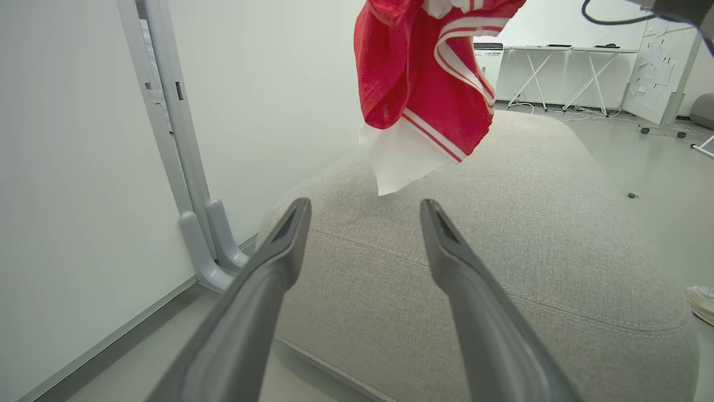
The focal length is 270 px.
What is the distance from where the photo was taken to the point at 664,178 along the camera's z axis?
154.8cm

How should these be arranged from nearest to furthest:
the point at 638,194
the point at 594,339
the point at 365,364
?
the point at 594,339
the point at 365,364
the point at 638,194

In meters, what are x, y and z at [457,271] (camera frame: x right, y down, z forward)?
(0.028, 0.022, 0.076)

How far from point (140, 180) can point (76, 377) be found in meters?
0.395

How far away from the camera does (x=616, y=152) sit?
1.928m

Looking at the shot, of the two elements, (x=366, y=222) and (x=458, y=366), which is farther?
(x=366, y=222)

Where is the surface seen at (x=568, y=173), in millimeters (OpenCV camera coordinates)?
(361, -35, 461)

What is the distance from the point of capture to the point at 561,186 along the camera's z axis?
40.9 centimetres

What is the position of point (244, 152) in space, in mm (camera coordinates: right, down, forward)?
(-289, -107, 698)

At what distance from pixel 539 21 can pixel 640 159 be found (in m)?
2.010

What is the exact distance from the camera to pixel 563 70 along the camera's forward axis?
9.842 ft

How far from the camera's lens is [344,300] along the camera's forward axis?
0.336 meters

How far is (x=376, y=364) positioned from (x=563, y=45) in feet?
12.679

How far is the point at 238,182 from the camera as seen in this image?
699 millimetres

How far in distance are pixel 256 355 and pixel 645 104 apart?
3.748 meters

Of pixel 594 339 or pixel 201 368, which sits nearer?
pixel 201 368

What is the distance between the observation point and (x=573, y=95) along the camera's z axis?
120.00 inches

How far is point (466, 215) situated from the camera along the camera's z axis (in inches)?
13.51

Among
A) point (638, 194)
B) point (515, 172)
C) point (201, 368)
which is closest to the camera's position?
point (201, 368)

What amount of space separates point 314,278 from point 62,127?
435 millimetres

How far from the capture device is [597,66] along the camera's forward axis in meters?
2.822

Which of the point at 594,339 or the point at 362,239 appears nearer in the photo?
the point at 594,339

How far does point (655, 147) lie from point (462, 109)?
284.3 centimetres
